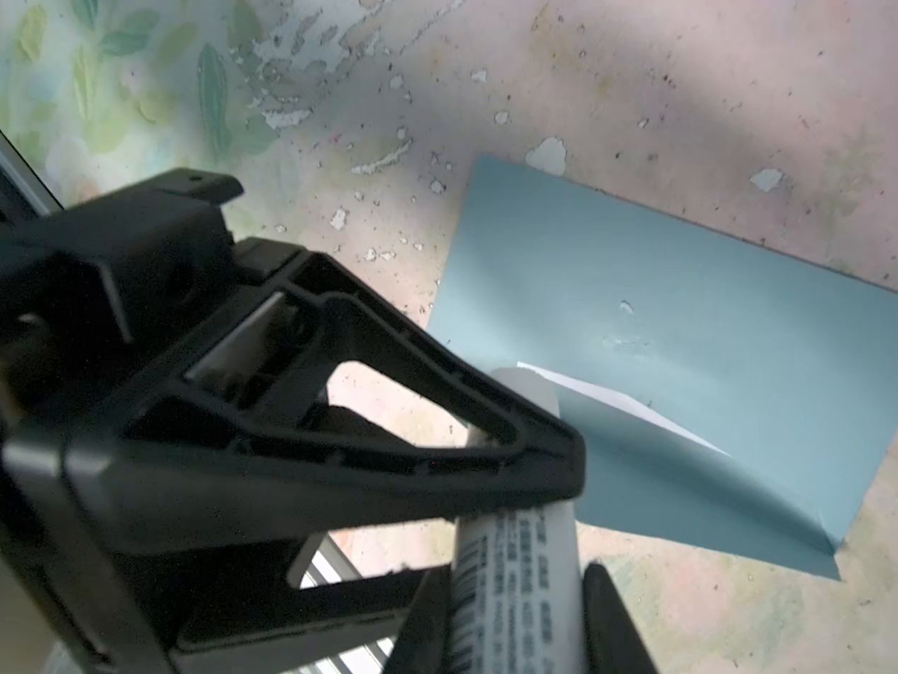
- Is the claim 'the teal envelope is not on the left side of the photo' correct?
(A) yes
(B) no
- (A)
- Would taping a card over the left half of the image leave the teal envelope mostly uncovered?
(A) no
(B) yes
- (B)
